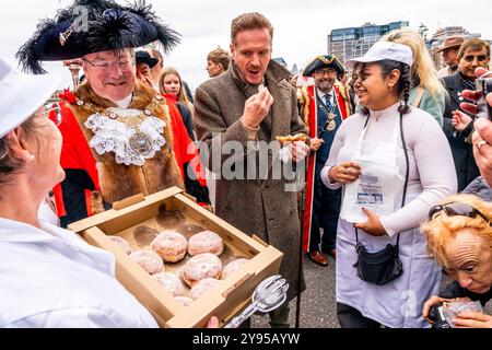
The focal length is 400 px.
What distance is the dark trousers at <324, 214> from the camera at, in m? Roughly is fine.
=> 3.01 m.
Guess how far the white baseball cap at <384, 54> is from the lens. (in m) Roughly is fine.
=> 1.51 m.
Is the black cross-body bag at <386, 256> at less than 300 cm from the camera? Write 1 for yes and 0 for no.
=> 1
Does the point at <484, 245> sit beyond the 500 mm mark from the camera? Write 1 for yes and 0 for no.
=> 1
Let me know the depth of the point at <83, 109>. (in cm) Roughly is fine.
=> 152 cm.
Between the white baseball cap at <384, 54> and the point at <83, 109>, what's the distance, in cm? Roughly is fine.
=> 117 cm.
